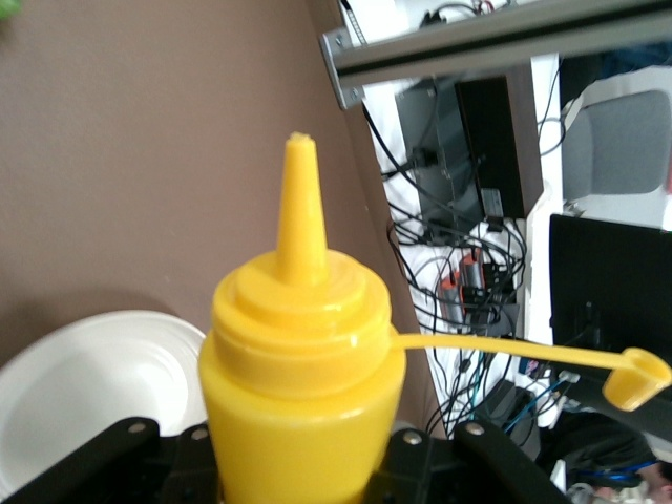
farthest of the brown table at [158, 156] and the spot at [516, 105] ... The spot at [516, 105].
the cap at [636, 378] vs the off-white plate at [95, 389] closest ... The cap.
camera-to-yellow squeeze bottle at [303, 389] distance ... 7.9 centimetres.
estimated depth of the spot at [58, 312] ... 30.3 centimetres.
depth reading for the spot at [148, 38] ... 31.9 centimetres.
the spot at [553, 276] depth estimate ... 77.6 centimetres.
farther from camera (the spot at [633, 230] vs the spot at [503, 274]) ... The spot at [503, 274].
